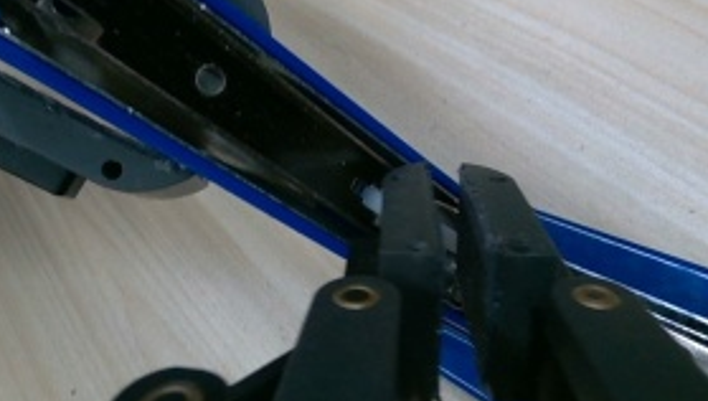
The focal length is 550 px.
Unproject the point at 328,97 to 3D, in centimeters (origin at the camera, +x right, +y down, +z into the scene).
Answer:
(-0.4, -1.9, 10.1)

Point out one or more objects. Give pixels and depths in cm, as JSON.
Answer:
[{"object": "metal channel", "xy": [201, 95], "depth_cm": 9.3}]

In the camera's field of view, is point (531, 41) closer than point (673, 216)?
No

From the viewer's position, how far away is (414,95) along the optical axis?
18.1cm

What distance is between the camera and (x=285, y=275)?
17.5 centimetres

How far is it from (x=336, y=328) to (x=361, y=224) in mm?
34

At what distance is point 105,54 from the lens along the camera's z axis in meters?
0.088

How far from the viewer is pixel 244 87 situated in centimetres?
9.5

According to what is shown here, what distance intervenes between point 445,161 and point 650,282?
0.068 m

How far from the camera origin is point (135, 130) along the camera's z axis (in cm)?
8.8

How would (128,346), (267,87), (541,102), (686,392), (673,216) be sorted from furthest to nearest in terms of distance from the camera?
(128,346), (541,102), (673,216), (267,87), (686,392)

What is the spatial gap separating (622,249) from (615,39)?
70 mm

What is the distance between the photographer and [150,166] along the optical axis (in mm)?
90

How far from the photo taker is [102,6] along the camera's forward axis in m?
0.086

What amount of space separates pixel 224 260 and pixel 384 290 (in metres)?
0.123

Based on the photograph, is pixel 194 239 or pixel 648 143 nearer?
pixel 648 143

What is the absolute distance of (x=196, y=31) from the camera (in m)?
0.090

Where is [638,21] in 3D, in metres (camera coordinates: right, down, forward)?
(0.088, -0.055, 0.162)
